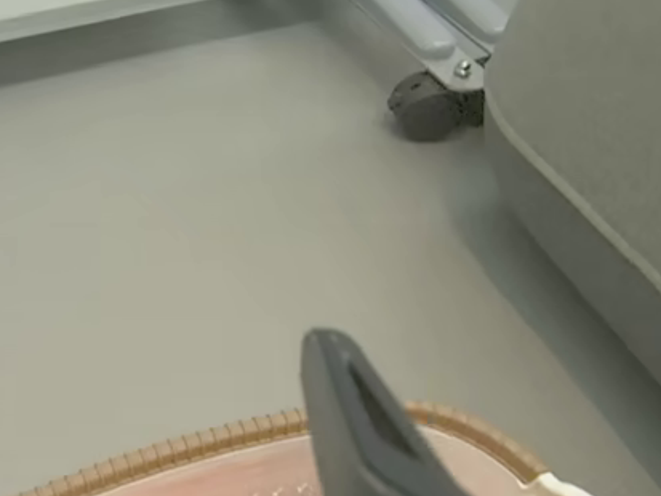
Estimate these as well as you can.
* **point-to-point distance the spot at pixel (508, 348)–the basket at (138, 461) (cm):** 34.9
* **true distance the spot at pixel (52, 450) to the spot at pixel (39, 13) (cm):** 37.4
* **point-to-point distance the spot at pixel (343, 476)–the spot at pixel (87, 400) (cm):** 42.9
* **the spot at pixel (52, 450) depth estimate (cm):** 45.8
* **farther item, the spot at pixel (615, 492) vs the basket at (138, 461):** spot at pixel (615, 492)
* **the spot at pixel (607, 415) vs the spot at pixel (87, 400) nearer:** spot at pixel (87, 400)
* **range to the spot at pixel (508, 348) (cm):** 59.6
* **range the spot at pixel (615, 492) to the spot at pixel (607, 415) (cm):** 5.7
